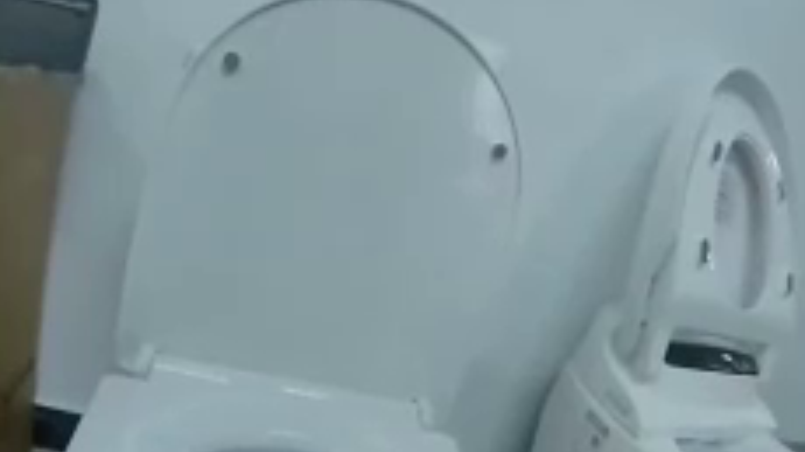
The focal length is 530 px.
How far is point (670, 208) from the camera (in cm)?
81.8
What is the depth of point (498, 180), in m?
0.555
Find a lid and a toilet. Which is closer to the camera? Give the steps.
Lid: pixel (330, 204), depth ≈ 50.5 cm
Toilet: pixel (656, 418), depth ≈ 73.3 cm
Compare the depths: 50.5 < 73.3
Closer to the camera: lid
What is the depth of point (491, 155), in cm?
54.8
